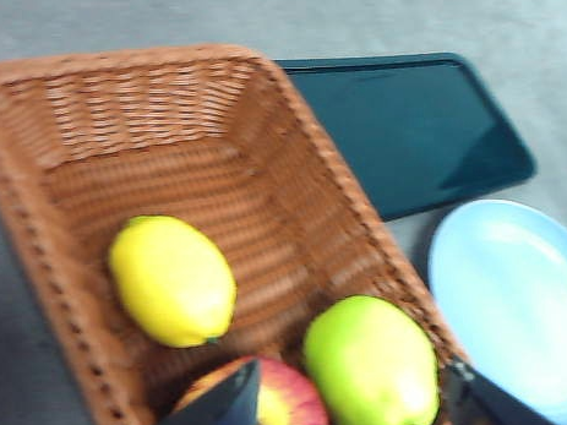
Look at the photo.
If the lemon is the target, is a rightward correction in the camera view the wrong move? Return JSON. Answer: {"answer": "yes"}
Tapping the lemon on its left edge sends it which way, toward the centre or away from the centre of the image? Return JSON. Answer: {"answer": "toward the centre"}
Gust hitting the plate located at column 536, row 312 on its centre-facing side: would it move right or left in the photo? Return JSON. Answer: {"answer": "right"}
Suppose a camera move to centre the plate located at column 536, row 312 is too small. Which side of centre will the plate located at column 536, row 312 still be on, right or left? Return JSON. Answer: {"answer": "right"}
